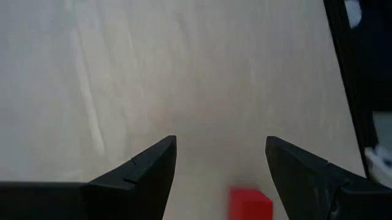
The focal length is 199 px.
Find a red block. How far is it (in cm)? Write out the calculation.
Location: (250, 203)
Endpoints: (228, 203), (272, 203)
Span in pixels = 272 − 228 = 44 px
Actual span ≈ 3.9 cm
Distance = focal length × actual span ÷ span in pixels = 199 × 3.9 ÷ 44 = 17.6 cm
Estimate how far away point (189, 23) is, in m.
0.192
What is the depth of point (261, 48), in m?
0.200
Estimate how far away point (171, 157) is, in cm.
9.4
